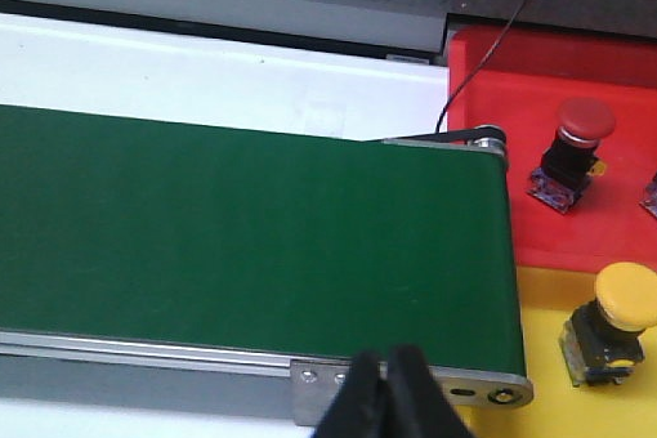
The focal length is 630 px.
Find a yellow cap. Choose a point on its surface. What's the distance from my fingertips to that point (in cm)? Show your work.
Where the fingertips would meet: at (399, 398), depth ≈ 11.7 cm
Yellow cap: at (633, 294), depth ≈ 31.7 cm
Ahead = object depth - fingertip depth = 31.7 - 11.7 = 20.0 cm
Right of the fingertips ≈ 12.1 cm
Down from the fingertips ≈ 0.3 cm
Distance = √(ahead² + right² + down²) = √(20.0² + 12.1² + 0.3²) = 23.4 cm
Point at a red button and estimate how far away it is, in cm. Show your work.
Pixel: (586, 117)
Edges: (559, 119), (615, 119)
Size in pixels = 615 - 559 = 56 px
True size ≈ 3.5 cm
Depth = focal length × true size / size in pixels = 630 × 3.5 / 56 = 39.4 cm
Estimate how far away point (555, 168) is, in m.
0.432
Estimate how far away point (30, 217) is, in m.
0.330
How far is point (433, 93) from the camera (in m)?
0.536
